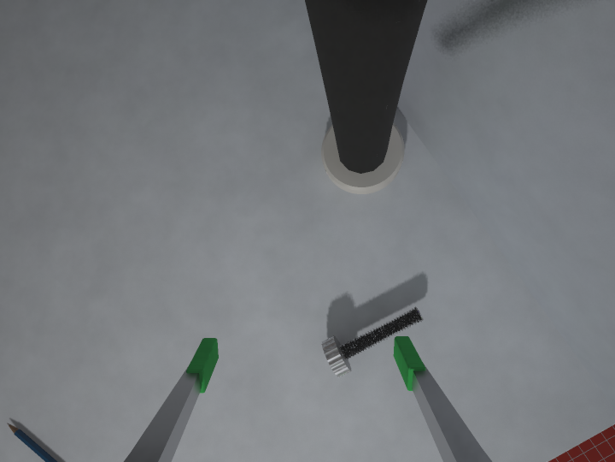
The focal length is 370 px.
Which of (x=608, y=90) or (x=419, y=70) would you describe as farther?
(x=419, y=70)

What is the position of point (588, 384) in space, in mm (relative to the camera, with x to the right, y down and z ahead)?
(272, 148, 356)

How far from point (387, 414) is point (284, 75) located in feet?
1.303

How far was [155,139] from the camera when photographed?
459 millimetres

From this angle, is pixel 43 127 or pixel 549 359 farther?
pixel 43 127

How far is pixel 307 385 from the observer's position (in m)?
0.395

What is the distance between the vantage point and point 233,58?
0.456 meters

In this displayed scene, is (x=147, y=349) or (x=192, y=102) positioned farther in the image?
(x=192, y=102)

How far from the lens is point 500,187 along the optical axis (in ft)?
1.000

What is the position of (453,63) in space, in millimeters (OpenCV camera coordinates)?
(104, -119, 261)

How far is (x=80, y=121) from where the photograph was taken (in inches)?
18.83

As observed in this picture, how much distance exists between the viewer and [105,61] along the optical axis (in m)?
0.484

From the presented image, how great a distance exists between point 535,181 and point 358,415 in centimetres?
28.1

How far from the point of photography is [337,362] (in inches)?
14.02

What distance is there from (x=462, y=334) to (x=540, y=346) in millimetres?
74

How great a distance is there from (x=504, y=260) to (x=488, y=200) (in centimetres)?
8.0

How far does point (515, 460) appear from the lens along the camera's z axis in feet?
1.171
